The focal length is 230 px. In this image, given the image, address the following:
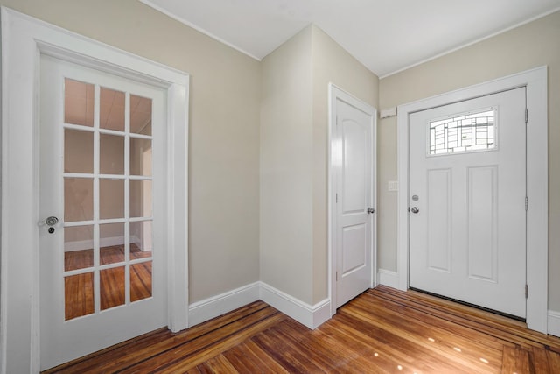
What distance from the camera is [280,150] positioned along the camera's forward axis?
2.27 meters

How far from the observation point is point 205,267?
207cm

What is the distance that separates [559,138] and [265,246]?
104 inches

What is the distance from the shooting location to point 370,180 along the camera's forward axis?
8.89 feet

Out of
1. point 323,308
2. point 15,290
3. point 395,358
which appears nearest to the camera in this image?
point 15,290

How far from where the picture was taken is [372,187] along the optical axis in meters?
2.73

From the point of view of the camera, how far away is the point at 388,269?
2.79 meters

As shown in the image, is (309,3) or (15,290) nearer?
(15,290)

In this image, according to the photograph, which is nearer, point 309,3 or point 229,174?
point 309,3

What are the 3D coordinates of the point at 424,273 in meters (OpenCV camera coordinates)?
(1.59, 0.95, 2.54)

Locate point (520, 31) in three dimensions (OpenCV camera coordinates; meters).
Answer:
(2.07, -1.34, 1.99)

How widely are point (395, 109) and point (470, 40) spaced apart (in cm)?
85

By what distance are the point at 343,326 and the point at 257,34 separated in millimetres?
2709

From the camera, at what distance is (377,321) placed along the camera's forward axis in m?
2.06

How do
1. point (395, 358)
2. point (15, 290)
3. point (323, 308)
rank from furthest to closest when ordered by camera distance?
1. point (323, 308)
2. point (395, 358)
3. point (15, 290)

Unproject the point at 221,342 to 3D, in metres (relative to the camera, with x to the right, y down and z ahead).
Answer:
(-0.44, 1.18, 1.76)

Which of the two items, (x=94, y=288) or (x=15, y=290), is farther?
(x=94, y=288)

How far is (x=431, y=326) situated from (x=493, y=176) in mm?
1463

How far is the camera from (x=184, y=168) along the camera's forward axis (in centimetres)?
191

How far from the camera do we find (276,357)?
160 cm

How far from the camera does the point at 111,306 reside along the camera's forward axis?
170cm

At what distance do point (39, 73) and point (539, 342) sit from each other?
394 centimetres

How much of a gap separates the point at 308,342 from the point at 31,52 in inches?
103
